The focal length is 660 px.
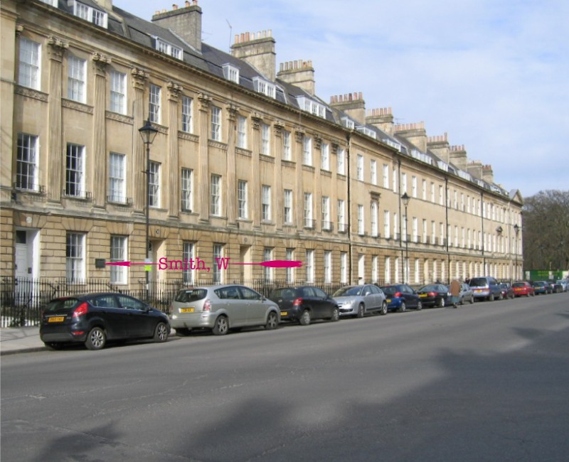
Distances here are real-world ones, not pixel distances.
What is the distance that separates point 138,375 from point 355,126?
45378 mm

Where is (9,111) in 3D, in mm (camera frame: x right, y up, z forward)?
(-10558, 4603, 25422)

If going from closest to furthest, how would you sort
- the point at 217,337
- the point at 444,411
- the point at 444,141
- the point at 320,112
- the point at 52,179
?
1. the point at 444,411
2. the point at 217,337
3. the point at 52,179
4. the point at 320,112
5. the point at 444,141

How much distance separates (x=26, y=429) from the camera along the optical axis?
7.61 metres

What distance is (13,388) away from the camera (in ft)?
34.5

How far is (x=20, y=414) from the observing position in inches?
333

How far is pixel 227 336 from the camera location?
2097 centimetres

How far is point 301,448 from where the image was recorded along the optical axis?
679cm

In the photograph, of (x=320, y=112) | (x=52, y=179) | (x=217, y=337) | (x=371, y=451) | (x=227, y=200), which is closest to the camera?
(x=371, y=451)

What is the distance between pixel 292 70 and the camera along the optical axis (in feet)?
173

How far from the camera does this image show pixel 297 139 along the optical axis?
43.7m

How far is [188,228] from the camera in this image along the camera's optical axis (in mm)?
33969

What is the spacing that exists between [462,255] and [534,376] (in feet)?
218

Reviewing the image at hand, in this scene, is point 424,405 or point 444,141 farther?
point 444,141

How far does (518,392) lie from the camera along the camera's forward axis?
9.90m

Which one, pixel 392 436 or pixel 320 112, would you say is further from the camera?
pixel 320 112

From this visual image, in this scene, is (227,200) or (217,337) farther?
(227,200)

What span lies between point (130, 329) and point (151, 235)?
45.5 feet

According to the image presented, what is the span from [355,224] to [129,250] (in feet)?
77.7

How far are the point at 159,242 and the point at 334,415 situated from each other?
25.4 metres

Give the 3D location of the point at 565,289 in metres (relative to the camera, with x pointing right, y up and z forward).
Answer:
(32.72, -6.83, 77.00)

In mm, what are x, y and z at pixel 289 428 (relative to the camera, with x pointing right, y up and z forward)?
(61, -2270, 7586)

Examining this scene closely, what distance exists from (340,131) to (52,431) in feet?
141
